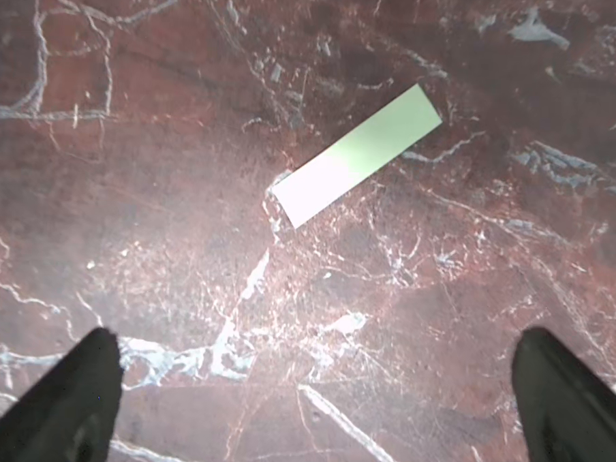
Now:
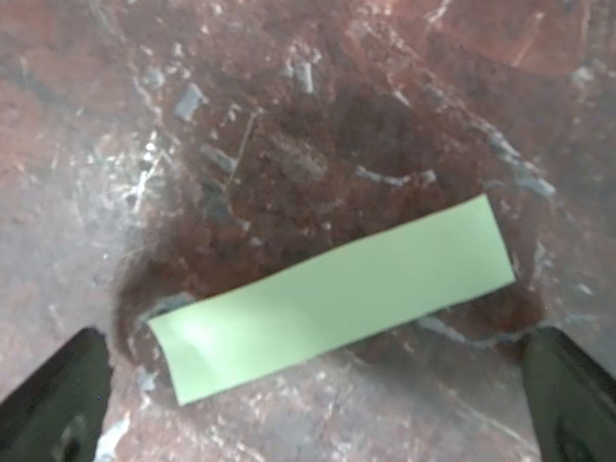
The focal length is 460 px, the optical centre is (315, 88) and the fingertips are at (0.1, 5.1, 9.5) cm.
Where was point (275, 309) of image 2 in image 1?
[330, 165]
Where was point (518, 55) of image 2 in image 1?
[414, 18]
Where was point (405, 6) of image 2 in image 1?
[362, 9]
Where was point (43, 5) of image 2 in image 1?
[205, 44]
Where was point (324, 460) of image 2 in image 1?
[374, 249]
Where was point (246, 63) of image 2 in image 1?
[299, 49]
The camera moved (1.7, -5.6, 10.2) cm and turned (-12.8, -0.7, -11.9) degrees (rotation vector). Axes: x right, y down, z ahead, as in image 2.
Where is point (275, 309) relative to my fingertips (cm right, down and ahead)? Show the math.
Same point in image 1: (330, 165)
Lens distortion: small
Without the rotation = (330, 165) rotated by (12.8, 0.7, 11.9) degrees = (330, 64)
Parallax in y = 64 - 309 = -245 px
Pixels from centre = 64 - 88 = -24 px
Depth = (focal length · move down - pixels from centre · move ahead) / parallax = (460 · (-5.6) - (-24) · 10.2) / (-245) = (-2576 - (-244.8)) / (-245) = -2331.2 / (-245) = 9.5 cm
Right of the camera ≈ -0.8 cm
Down from the camera ≈ 4.3 cm
From the fingertips = (right, down, depth) - fingertips = (-0.8, 4.3, 9.5) - (0.1, 5.1, 9.5) = (-0.9, -0.8, 0.0) cm
Would closing now pinch that exact spot? yes
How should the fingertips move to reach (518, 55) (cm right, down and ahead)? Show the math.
Same point in image 1: (414, 18)
Lens distortion: small
Without the rotation = (414, 18) rotated by (12.8, 0.7, 11.9) degrees = (450, -68)
Parallax in y = -68 - 55 = -123 px
Pixels from centre = -68 - 88 = -156 px
Depth = (focal length · move down - pixels from centre · move ahead) / parallax = (460 · (-5.6) - (-156) · 10.2) / (-123) = (-2576 - (-1591.2)) / (-123) = -984.8 / (-123) = 8.0 cm
Right of the camera = (x - centre x) · depth / focal length = (518 - 315) · 8.0 / 460 = 3.5 cm
Down from the camera = (y - centre y) · depth / focal length = (55 - 88) · 8.0 / 460 = -0.6 cm
From the fingertips = (right, down, depth) - fingertips = (3.5, -0.6, 8.0) - (0.1, 5.1, 9.5) = (3.4, -5.7, -1.5) cm
Would closing now pinch that exact spot? no
